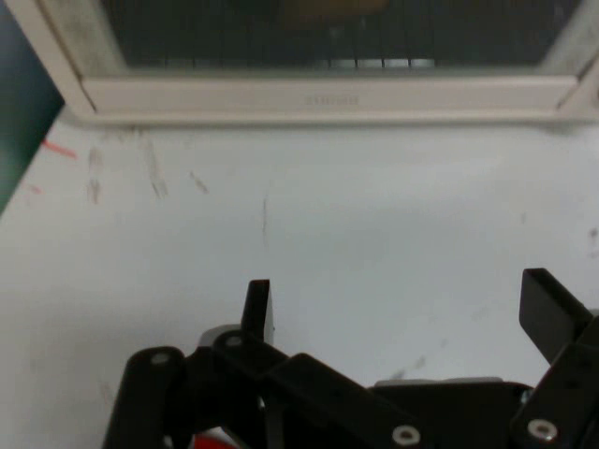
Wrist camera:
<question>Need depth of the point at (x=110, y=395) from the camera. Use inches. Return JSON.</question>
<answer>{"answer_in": 17.8}</answer>
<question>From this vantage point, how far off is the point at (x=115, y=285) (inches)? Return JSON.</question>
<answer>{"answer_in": 19.1}</answer>
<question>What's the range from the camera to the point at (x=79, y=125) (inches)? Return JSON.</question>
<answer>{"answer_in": 21.4}</answer>
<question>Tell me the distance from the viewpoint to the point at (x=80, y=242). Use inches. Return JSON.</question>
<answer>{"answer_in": 19.7}</answer>
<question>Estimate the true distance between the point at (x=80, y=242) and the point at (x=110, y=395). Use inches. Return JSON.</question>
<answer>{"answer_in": 5.4}</answer>
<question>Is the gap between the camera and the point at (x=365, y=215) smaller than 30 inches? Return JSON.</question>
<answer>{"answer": true}</answer>
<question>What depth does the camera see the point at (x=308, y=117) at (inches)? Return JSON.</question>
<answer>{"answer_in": 20.8}</answer>
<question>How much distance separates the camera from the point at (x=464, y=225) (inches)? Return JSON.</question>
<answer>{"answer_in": 20.3}</answer>
